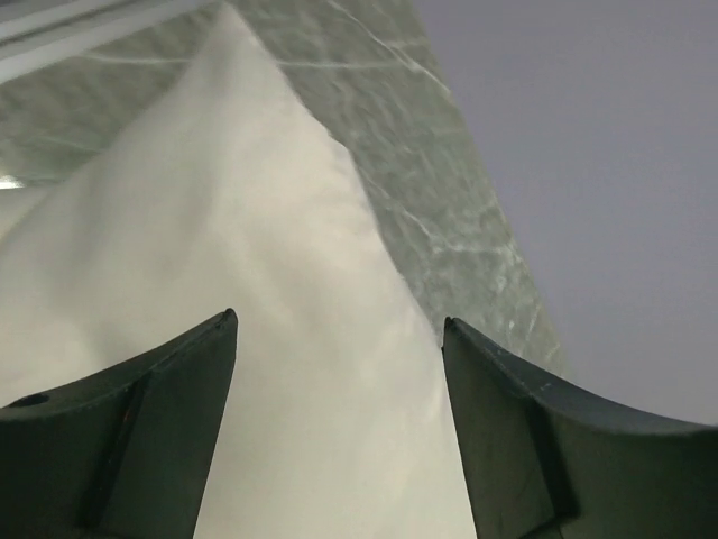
Prompt: Along the viewing direction, how far away is point [364, 49]?
A. 0.722m B. 0.459m
Response: B

Prompt: What's the distance from my viewpoint to point [288, 323]?
A. 0.590m B. 0.386m
Response: B

Prompt: What's the range from the camera to point [675, 100]?
A. 0.865m B. 0.421m C. 1.776m
Response: B

Prompt: Between point [675, 100] and point [245, 154], how far is it?
A. 0.412m B. 0.126m C. 0.228m
Response: A

Prompt: From where this photo was taken, how far away is point [309, 248]?
A. 0.213m B. 0.112m C. 0.768m D. 0.404m
Response: D

Prompt: please estimate depth for point [245, 154]
A. 0.214m B. 0.367m
Response: B

